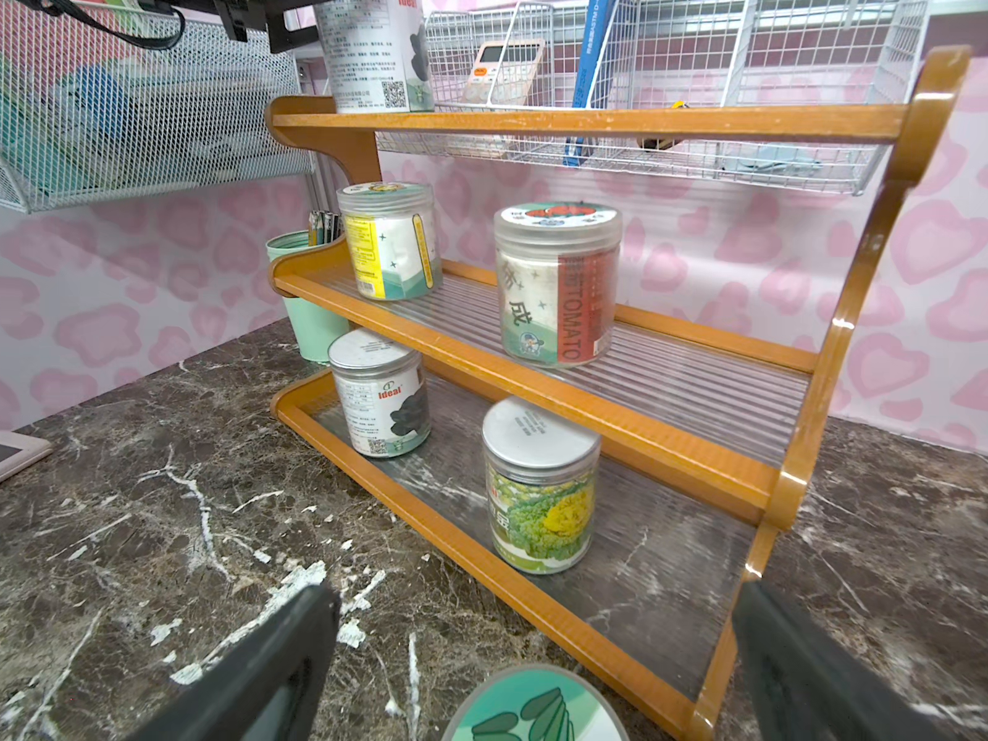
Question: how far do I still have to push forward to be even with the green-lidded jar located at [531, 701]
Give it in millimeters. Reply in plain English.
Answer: The fingertips would draw even with the green-lidded jar located at [531, 701] after a forward move of 42 mm.

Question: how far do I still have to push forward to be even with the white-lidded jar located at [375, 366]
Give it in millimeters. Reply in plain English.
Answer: The fingertips would draw even with the white-lidded jar located at [375, 366] after a forward move of 271 mm.

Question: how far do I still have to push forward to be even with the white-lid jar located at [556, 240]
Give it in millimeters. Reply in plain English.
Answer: The fingertips would draw even with the white-lid jar located at [556, 240] after a forward move of 186 mm.

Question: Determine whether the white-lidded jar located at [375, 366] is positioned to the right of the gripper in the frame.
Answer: no

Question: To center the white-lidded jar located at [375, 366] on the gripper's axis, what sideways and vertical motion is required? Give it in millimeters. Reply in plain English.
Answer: To line the gripper up with the white-lidded jar located at [375, 366] in its own frame, it should move 141 mm to the left and 74 mm down.

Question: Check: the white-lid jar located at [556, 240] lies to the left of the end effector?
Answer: no

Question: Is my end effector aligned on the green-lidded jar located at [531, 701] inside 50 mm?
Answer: no

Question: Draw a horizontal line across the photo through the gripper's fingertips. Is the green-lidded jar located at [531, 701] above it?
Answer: No.

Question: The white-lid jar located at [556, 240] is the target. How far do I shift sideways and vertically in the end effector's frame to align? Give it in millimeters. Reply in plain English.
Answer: In the tool frame, pointing the fingers straight at the white-lid jar located at [556, 240] calls for a shift of 14 mm to the right and 44 mm up.

